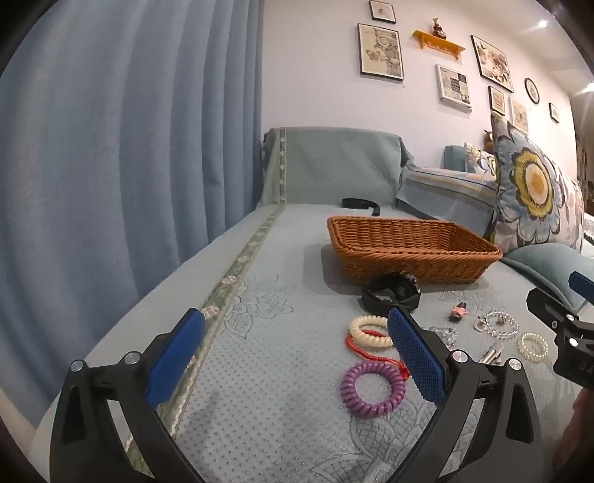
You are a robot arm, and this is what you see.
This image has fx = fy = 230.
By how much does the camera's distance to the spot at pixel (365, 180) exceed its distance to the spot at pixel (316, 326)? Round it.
It's 94 cm farther away.
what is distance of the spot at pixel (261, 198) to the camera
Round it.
120 cm from the camera.
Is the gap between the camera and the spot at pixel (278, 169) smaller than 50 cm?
no
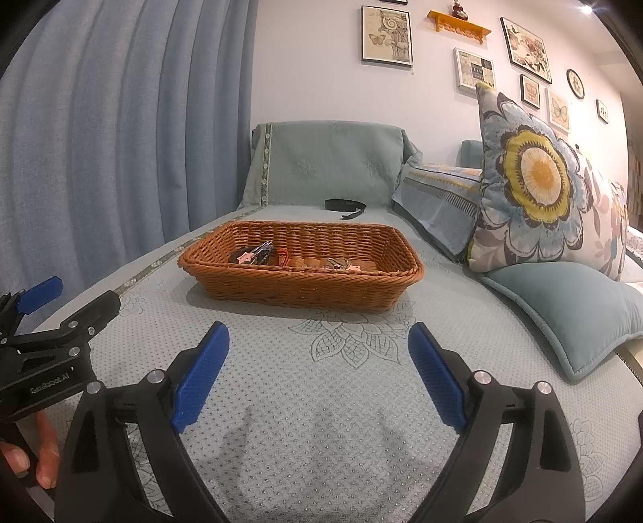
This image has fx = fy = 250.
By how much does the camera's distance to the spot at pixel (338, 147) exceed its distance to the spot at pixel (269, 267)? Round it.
It's 87 cm farther away.
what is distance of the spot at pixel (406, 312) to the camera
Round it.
28 cm from the camera.
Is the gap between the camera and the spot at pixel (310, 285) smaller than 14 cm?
no
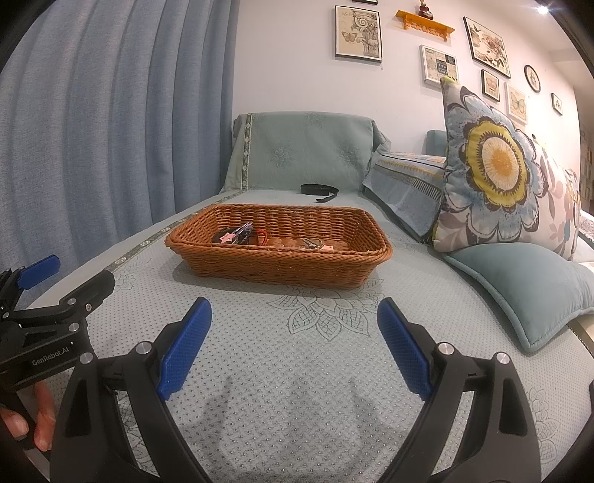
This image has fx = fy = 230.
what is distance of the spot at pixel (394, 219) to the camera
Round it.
67 cm from the camera.
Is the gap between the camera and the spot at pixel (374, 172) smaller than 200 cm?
yes
